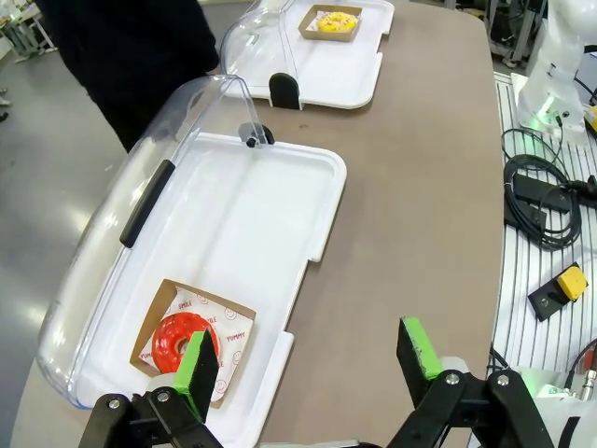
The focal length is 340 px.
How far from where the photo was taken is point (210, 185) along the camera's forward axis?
0.534 m

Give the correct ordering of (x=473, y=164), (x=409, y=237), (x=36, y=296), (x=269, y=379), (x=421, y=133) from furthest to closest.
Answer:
1. (x=36, y=296)
2. (x=421, y=133)
3. (x=473, y=164)
4. (x=409, y=237)
5. (x=269, y=379)

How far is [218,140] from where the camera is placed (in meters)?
0.554

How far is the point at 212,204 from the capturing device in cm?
51.4

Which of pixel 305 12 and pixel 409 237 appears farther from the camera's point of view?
pixel 305 12

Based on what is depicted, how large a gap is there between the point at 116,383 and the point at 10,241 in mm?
2118

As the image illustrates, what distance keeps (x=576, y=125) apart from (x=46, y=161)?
293.4cm

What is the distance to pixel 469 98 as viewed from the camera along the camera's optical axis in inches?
22.53

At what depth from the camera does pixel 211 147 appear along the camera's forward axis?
56.5 cm

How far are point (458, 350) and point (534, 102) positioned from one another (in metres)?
0.701

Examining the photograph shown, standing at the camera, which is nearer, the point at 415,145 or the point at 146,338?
the point at 146,338

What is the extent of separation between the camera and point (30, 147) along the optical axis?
2107mm

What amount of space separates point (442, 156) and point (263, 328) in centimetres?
38.7

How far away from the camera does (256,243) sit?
47.4 cm

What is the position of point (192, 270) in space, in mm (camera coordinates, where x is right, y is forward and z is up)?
(-151, 467, -59)

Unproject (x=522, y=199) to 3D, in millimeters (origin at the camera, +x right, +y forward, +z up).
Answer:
(477, 607, 63)

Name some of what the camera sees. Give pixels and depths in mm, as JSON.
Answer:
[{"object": "red donut", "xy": [178, 341], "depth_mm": 390}]

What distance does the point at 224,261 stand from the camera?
1.533 ft
